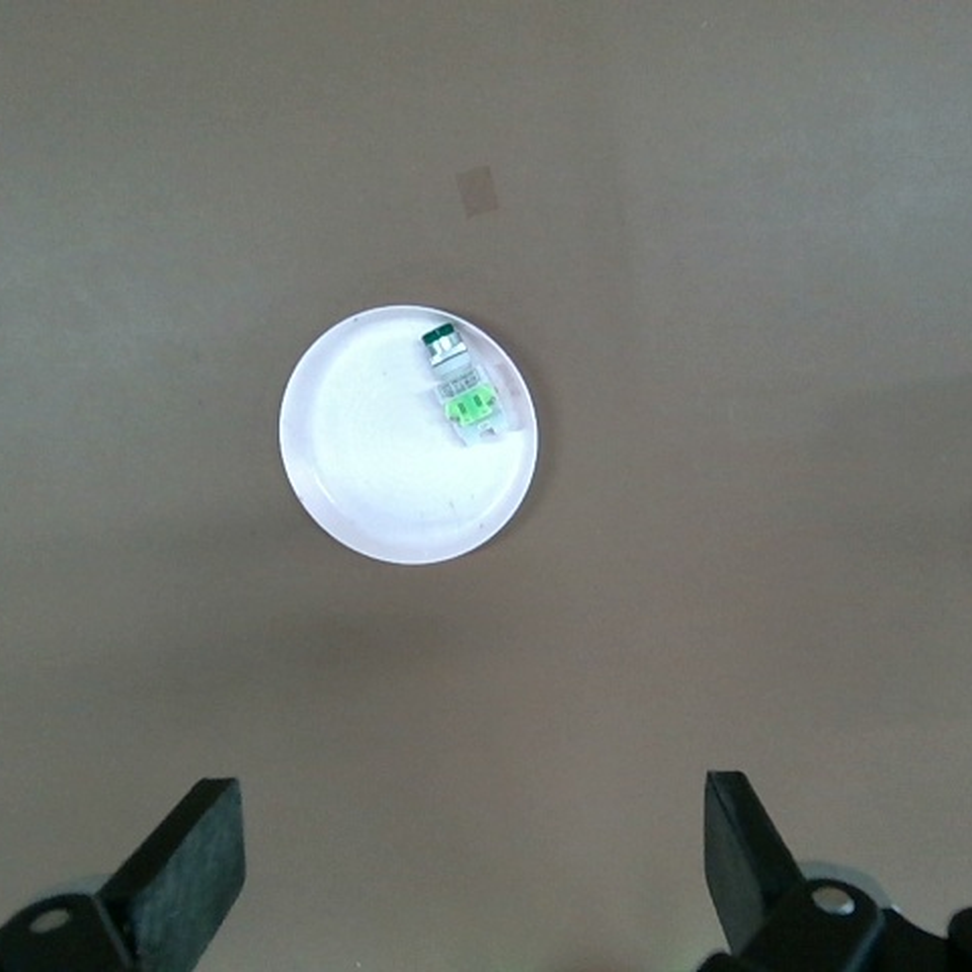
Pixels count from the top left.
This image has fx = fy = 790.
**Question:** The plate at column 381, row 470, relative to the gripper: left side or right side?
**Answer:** Left.

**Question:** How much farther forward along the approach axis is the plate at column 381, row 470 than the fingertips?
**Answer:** 418mm.

